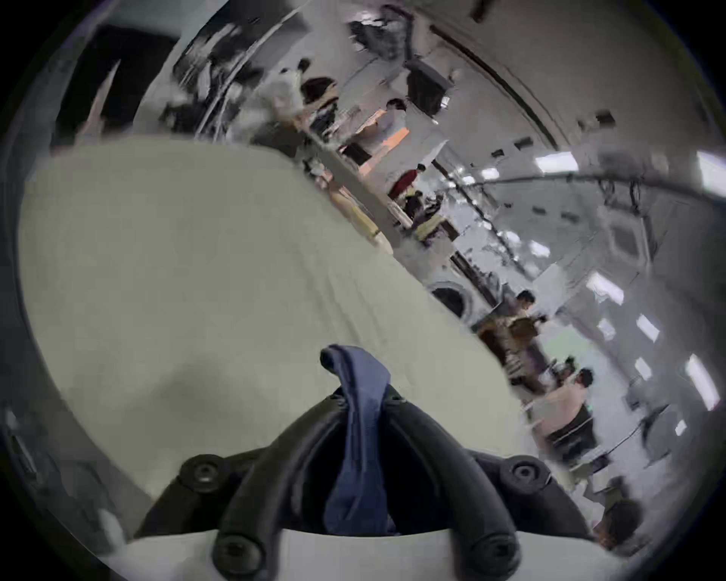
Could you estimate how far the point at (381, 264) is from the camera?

86.1cm

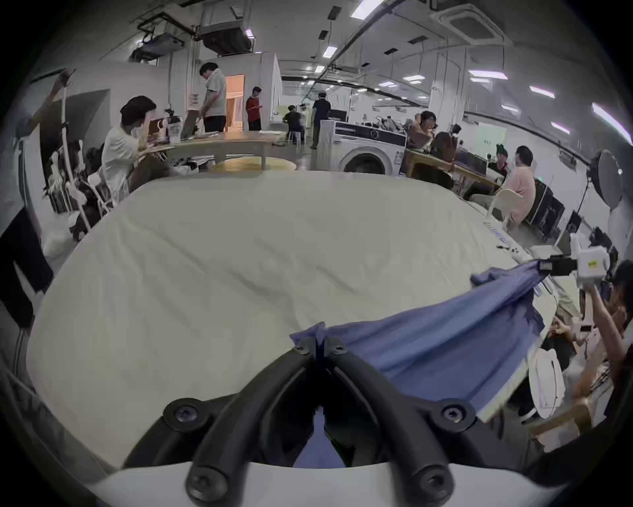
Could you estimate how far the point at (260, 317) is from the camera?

26.3cm

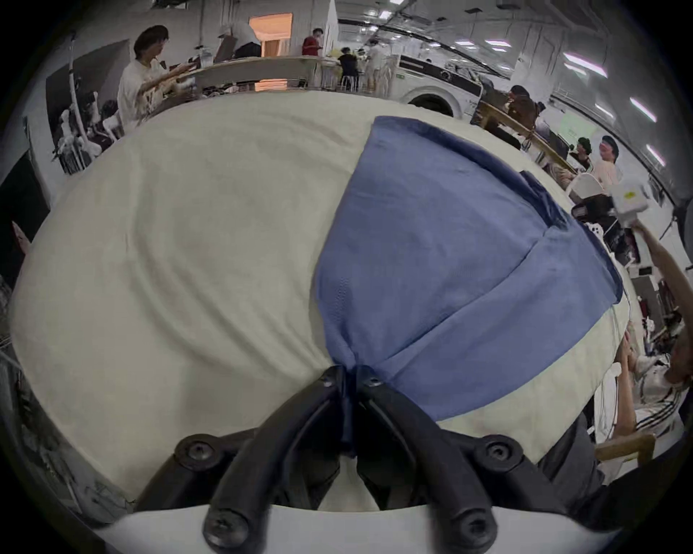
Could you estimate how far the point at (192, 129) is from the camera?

24.7cm

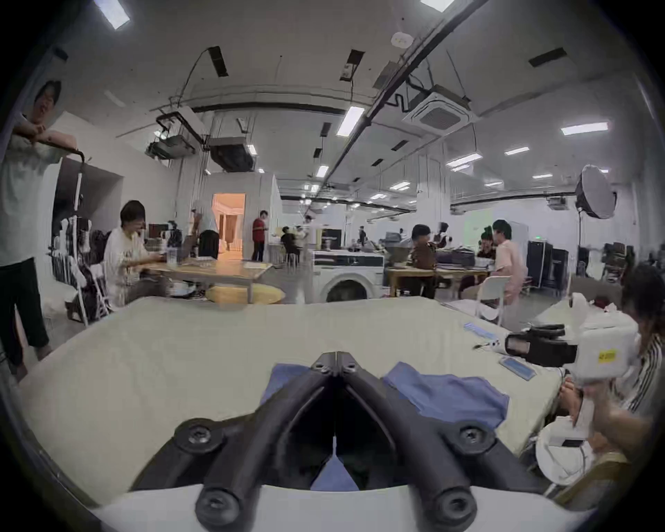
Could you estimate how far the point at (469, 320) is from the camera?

89.6cm

